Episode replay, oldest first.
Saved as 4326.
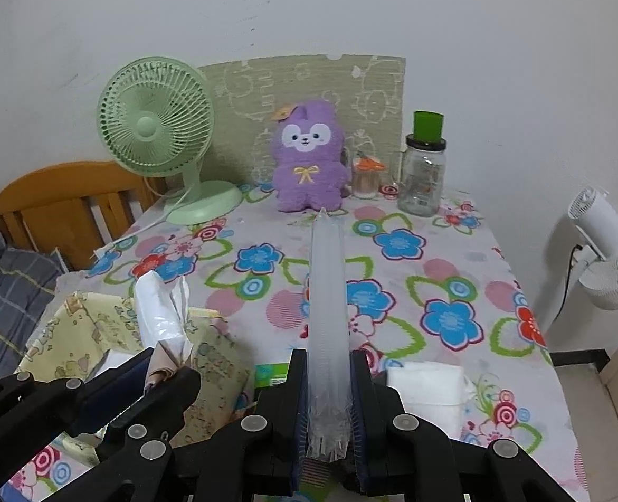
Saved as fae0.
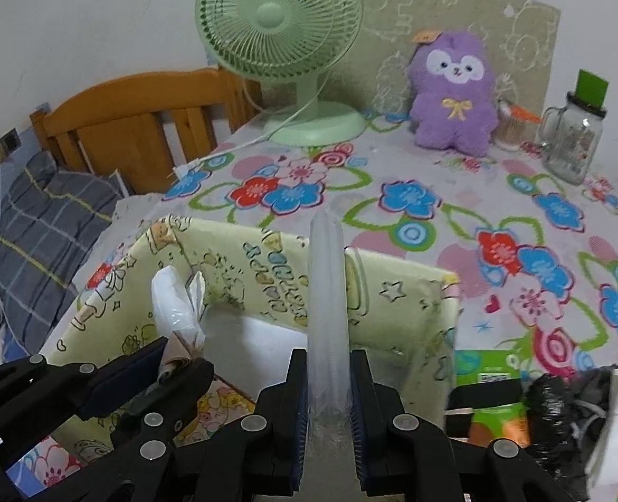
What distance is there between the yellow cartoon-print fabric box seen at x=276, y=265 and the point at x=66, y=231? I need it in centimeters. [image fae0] 79.7 centimeters.
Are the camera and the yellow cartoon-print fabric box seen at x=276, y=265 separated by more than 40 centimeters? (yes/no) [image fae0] No.
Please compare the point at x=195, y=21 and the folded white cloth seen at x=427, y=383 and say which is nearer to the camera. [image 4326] The folded white cloth seen at x=427, y=383.
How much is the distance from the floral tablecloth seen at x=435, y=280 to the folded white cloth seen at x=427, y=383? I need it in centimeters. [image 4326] 21.4 centimeters.
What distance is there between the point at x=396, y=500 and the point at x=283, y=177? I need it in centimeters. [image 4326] 52.0 centimeters.
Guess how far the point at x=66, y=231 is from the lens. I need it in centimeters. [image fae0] 68.5 centimeters.
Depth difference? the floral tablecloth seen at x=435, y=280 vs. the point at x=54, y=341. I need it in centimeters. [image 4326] 16.9 centimeters.
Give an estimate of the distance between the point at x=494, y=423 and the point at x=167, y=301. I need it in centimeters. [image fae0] 20.8 centimeters.
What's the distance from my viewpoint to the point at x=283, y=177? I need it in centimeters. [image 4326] 58.1 centimeters.
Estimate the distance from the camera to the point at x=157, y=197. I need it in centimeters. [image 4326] 73.0 centimeters.
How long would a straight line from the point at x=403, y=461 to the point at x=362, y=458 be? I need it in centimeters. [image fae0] 1.0 centimeters.
